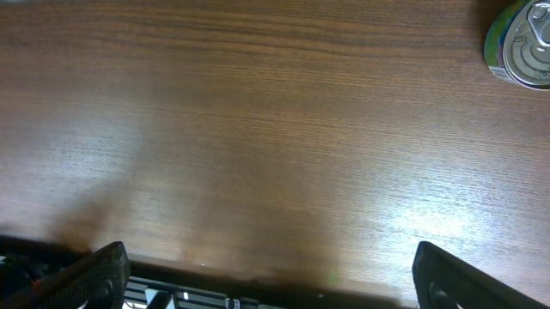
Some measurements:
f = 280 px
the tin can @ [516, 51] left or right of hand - Right.
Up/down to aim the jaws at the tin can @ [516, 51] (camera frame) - Up.
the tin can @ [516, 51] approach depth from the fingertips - 0.157 m.
